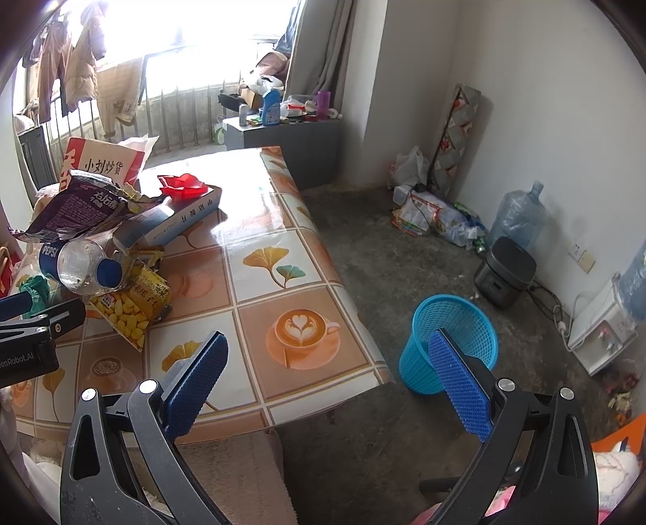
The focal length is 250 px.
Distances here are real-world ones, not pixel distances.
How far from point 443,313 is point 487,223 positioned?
3.334ft

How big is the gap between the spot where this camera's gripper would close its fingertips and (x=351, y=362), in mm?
81

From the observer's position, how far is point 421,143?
1.390 meters

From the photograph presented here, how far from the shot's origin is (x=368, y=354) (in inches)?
8.08

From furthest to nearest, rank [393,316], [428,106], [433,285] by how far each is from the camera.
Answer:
1. [428,106]
2. [433,285]
3. [393,316]

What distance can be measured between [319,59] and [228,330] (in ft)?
5.112

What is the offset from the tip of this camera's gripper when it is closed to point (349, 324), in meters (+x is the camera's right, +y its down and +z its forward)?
(0.017, 0.017, 0.095)

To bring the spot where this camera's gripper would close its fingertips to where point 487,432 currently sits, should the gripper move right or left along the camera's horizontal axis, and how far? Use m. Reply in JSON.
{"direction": "right", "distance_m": 0.046}

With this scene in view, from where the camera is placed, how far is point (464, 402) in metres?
0.069

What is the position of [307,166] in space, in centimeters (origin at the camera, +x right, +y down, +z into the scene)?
(-11.8, -53.6, 125.8)

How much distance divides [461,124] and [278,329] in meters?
1.454

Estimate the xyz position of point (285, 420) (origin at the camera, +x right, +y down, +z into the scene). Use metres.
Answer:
(-0.032, 0.113, 0.155)

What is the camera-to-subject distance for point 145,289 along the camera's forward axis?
187 mm

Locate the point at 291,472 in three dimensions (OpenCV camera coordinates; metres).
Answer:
(-0.092, 0.498, 0.443)

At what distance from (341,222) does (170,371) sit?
3.700 feet

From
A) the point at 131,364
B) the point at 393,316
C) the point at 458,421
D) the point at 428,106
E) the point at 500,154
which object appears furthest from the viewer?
the point at 428,106

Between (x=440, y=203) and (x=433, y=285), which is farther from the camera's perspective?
(x=440, y=203)

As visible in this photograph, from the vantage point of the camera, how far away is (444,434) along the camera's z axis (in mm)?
529

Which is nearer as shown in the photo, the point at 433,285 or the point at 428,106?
the point at 433,285

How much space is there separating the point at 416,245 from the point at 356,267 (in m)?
0.346

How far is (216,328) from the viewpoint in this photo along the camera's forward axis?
0.668ft

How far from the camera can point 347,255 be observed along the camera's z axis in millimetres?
1008

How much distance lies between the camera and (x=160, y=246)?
0.247 metres

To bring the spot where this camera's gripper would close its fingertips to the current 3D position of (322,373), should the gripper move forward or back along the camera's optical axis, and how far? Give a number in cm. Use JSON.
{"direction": "forward", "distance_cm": 5.7}

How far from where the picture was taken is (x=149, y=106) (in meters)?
1.423

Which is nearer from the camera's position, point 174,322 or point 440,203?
point 174,322

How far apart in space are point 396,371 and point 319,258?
1.774 feet
